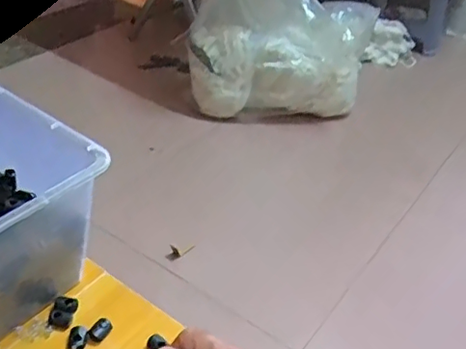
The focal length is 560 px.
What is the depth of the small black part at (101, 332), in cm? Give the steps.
Edge pixels: (109, 320), (90, 341)
Physical span ≈ 2.6 cm
Apparent span = √((109 - 90)² + (341 - 320)²) = 28 px
Depth = focal length · physical span / apparent span = 560 · 2.6 / 28 = 52.0 cm
